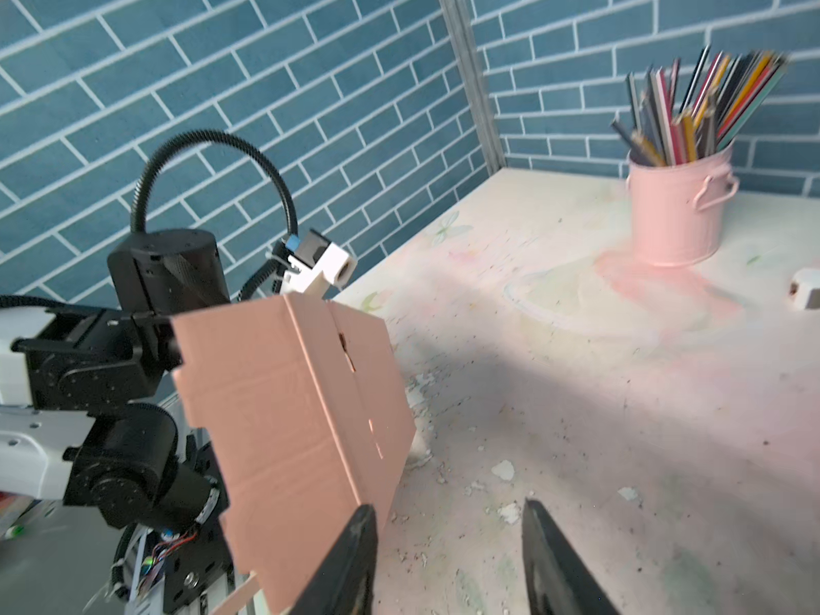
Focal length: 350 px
fingertips to the brown cardboard box at [300, 406]	2.6 inches
